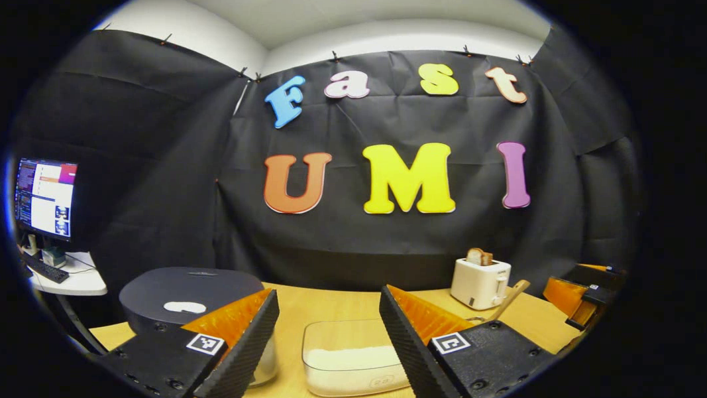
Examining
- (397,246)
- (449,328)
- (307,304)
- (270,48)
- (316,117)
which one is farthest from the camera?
(270,48)

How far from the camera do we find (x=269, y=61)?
1402 millimetres

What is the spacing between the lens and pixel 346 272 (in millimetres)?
749

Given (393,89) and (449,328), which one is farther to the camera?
(393,89)

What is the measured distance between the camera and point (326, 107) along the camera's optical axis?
2.888ft

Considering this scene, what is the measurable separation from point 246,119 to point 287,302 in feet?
3.36

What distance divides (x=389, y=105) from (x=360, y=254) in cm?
68.1

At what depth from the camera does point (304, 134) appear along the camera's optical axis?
88.9 cm

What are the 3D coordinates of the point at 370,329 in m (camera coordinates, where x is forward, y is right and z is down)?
(0.443, 0.052, 0.378)

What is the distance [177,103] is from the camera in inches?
25.41

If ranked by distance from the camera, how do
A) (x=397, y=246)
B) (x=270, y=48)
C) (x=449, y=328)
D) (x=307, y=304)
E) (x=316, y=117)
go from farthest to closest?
(x=270, y=48) > (x=316, y=117) > (x=397, y=246) > (x=307, y=304) > (x=449, y=328)

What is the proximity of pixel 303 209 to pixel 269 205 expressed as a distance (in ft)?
0.54

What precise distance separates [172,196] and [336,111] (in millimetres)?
870

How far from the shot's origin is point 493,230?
644 millimetres

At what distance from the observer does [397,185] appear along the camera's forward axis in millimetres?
742

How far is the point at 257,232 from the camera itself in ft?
2.68

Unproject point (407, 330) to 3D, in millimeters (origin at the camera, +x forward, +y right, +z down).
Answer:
(85, 29, 75)

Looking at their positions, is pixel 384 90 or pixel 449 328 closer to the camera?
pixel 449 328

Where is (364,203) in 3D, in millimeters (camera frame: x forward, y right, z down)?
(769, 39, 18)

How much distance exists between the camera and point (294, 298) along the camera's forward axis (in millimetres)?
634

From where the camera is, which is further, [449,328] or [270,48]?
[270,48]

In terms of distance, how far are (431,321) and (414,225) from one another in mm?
652

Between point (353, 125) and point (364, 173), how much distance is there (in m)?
0.24
